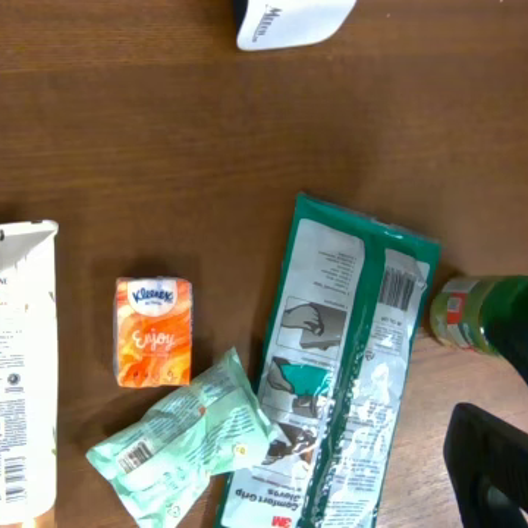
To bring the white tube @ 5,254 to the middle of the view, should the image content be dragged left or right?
right
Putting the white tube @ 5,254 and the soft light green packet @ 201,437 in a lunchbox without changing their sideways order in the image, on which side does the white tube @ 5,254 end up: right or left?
left
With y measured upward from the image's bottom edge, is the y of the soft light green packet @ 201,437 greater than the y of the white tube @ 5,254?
no
